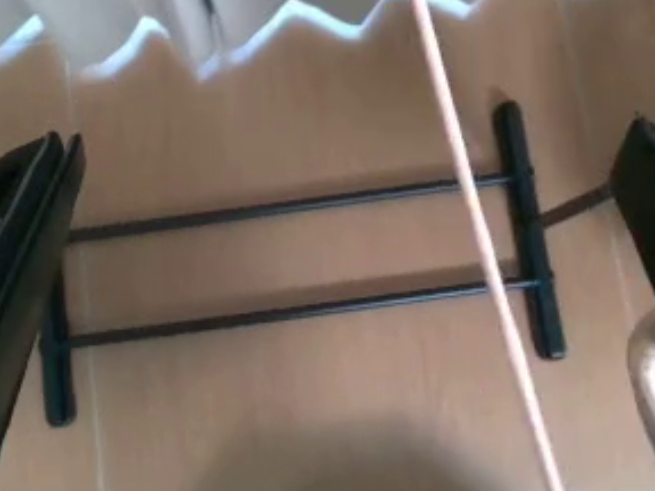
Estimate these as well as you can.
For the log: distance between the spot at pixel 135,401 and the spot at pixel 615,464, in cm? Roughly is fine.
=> About 72 cm.
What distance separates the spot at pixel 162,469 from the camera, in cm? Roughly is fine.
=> About 113 cm.
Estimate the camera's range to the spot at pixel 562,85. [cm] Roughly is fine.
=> About 124 cm.
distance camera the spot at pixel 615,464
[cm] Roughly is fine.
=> About 116 cm.
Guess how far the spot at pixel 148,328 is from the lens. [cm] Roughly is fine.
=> About 116 cm.
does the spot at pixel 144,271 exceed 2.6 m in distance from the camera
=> No.
